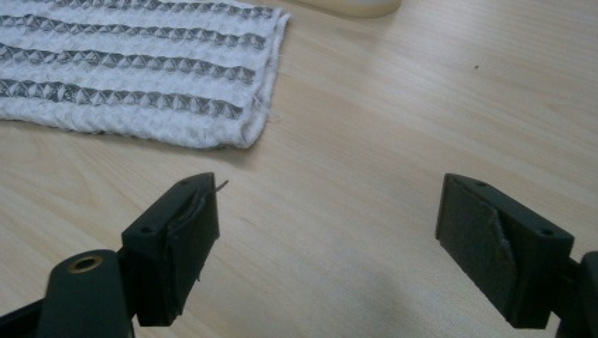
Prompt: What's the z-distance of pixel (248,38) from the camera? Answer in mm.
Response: That's 209 mm.

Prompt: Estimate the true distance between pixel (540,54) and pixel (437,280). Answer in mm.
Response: 182 mm

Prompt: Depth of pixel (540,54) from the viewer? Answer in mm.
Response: 205 mm.

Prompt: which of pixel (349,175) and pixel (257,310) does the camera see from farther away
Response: Pixel (349,175) is further away.

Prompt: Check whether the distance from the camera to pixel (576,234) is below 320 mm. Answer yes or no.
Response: yes

